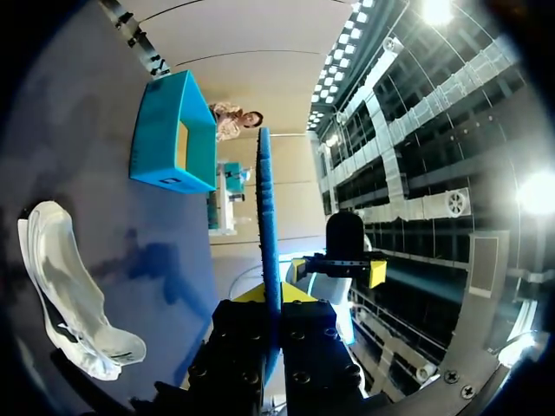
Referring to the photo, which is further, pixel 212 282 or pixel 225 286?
pixel 225 286

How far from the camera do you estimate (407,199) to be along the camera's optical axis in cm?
347.9

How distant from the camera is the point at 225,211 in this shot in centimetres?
178.6

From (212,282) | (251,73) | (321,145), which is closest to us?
(212,282)

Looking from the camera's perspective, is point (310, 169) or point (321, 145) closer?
point (310, 169)

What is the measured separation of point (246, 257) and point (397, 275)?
3899 mm

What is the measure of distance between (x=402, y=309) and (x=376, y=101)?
5.479 m

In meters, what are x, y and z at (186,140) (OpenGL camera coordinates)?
(-0.385, 0.309, -0.679)

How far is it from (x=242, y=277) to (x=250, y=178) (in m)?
1.350

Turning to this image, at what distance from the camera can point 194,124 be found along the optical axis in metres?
0.660

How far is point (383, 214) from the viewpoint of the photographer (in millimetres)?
4324

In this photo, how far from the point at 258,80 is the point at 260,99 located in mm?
345

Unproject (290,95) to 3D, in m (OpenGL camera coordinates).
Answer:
(0.193, 1.556, -2.081)

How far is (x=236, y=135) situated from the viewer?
195.4 cm

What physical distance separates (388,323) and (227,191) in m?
5.537

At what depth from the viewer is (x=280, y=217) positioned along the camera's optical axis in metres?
2.403

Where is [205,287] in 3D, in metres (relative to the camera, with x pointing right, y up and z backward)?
(-0.352, -0.379, -0.829)

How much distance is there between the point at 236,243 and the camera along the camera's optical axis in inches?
89.53

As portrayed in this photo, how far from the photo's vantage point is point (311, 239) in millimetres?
2323

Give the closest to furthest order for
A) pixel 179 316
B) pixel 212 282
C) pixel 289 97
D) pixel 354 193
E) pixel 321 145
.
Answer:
pixel 179 316, pixel 212 282, pixel 289 97, pixel 354 193, pixel 321 145

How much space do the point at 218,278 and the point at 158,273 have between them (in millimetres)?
1859

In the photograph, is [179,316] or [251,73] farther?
[251,73]

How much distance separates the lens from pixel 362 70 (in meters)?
3.487
